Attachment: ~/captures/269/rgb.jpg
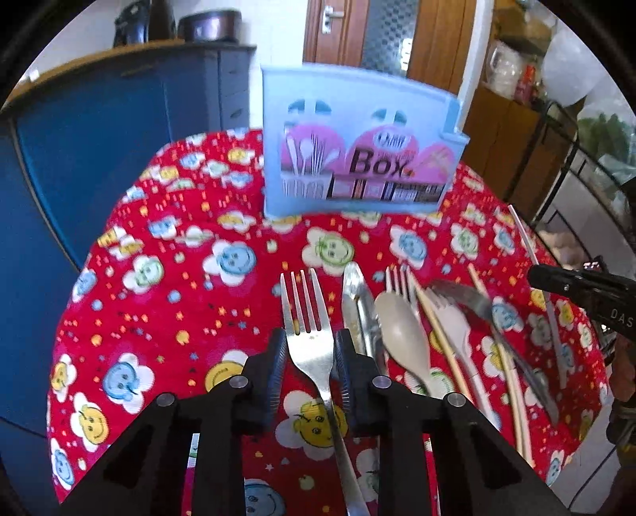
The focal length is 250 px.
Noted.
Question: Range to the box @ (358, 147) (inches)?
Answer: 6.8 inches

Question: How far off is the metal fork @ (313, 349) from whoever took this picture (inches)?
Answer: 5.1 inches

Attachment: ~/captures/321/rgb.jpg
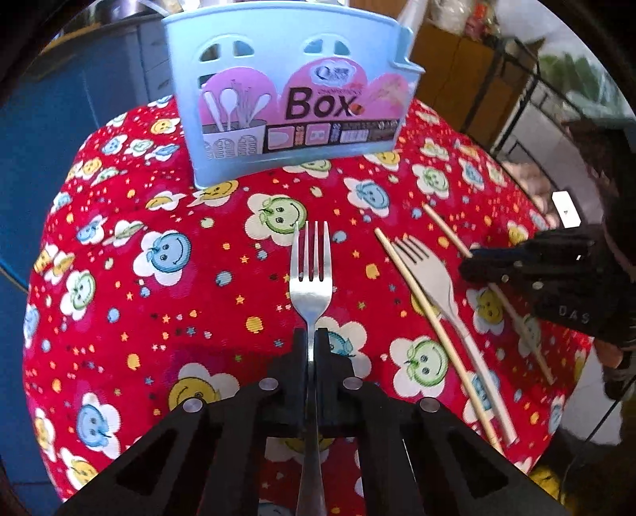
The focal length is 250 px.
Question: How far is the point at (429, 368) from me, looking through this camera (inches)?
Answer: 4.7 inches

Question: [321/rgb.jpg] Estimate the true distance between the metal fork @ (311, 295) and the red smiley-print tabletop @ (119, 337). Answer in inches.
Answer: 4.6 inches

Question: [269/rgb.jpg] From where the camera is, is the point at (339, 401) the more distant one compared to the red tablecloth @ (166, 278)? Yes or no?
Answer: no

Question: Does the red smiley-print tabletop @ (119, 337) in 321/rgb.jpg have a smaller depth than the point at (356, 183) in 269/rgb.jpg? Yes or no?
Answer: yes

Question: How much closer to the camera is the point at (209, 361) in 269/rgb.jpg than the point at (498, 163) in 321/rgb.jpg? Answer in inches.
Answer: 7.8 inches

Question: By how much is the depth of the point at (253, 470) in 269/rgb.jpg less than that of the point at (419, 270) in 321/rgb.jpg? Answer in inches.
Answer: 2.0 inches

